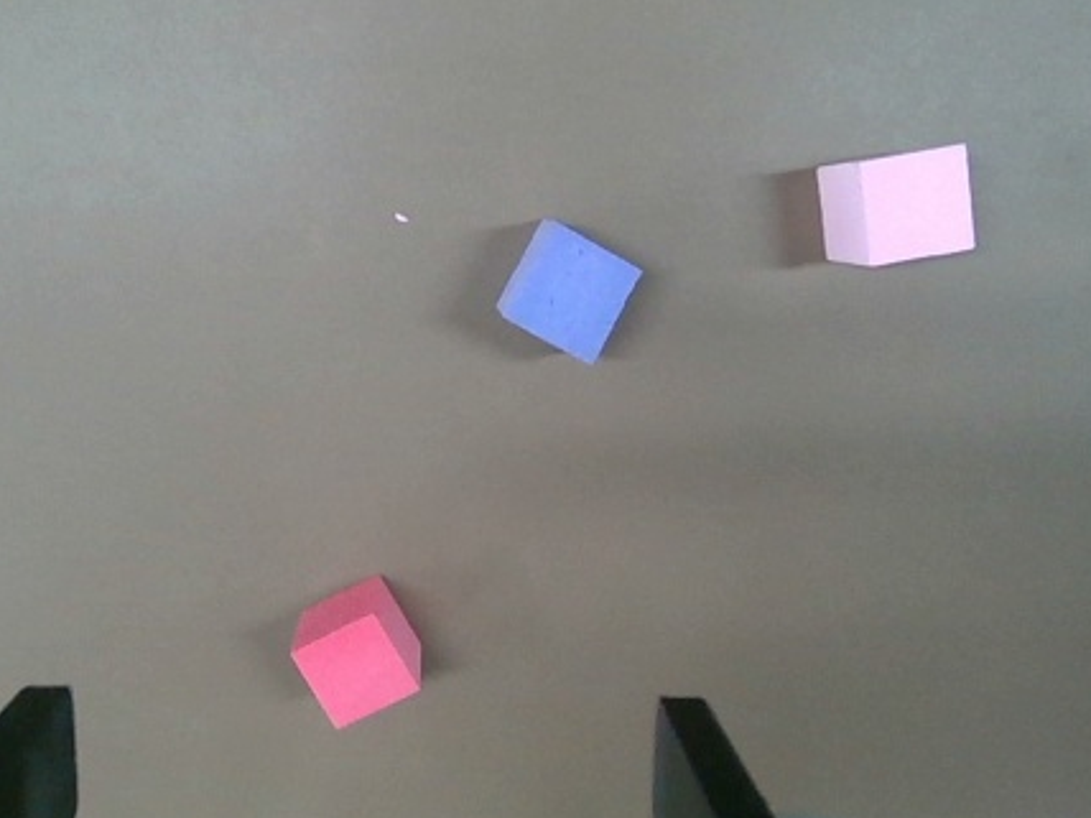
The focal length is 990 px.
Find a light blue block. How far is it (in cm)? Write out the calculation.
Pixel: (569, 286)
Edges: (520, 264), (616, 317)
Size in the image = √((616 − 520)² + (317 − 264)²) = 110 px
Actual size ≈ 6.2 cm
Depth = focal length × actual size ÷ size in the image = 990 × 6.2 ÷ 110 = 55.8 cm
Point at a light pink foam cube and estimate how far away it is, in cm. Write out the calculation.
Pixel: (898, 207)
Edges: (889, 155), (906, 258)
Size in the image = √((906 − 889)² + (258 − 155)²) = 104 px
Actual size ≈ 5.9 cm
Depth = focal length × actual size ÷ size in the image = 990 × 5.9 ÷ 104 = 56.2 cm
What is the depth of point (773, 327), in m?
0.629
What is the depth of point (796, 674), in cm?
67.0
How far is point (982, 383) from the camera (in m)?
0.634
